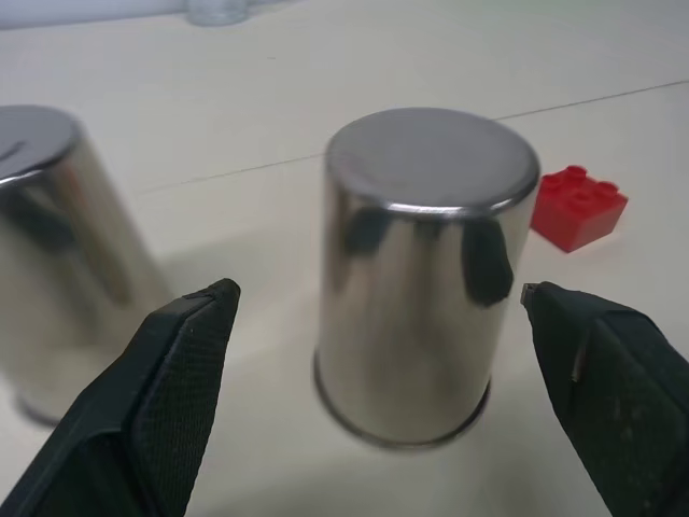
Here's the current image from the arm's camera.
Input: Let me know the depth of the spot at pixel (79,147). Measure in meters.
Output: About 0.106 meters.
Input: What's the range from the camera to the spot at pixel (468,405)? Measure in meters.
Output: It's roughly 0.120 meters from the lens.
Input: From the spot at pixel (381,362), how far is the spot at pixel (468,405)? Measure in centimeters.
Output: They're about 3.4 centimeters apart.
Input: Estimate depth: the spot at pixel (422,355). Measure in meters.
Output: The spot at pixel (422,355) sits about 0.101 meters away.
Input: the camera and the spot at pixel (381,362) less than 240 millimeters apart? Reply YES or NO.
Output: YES
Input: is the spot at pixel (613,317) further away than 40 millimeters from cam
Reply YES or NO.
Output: YES
